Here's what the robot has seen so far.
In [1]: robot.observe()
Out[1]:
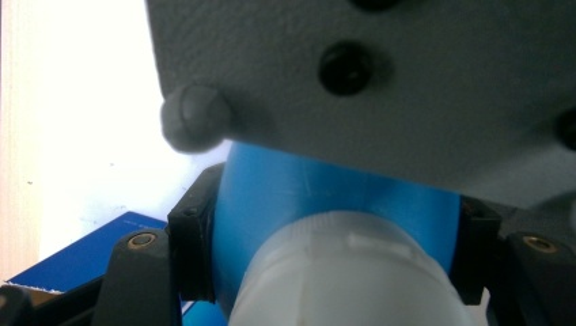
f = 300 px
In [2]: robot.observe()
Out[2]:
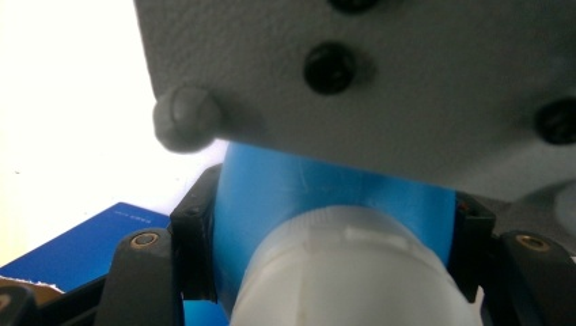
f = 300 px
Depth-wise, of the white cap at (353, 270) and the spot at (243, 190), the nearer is the white cap at (353, 270).
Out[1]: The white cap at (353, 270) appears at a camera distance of 0.052 m.
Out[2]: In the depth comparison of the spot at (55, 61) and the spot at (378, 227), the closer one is the spot at (378, 227).
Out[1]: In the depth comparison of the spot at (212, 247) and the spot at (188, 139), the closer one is the spot at (188, 139).
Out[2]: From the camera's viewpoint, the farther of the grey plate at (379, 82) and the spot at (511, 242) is the spot at (511, 242).
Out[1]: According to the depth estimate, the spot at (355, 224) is 0.064 m from the camera.
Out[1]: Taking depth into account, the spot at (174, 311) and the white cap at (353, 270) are 0.033 m apart.
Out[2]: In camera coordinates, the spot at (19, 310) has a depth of 0.053 m.
